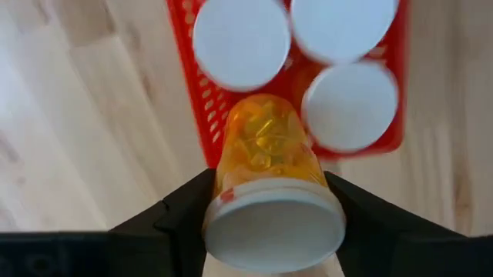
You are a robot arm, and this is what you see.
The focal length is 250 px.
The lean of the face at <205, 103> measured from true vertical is 65 degrees.
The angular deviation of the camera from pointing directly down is 19 degrees.
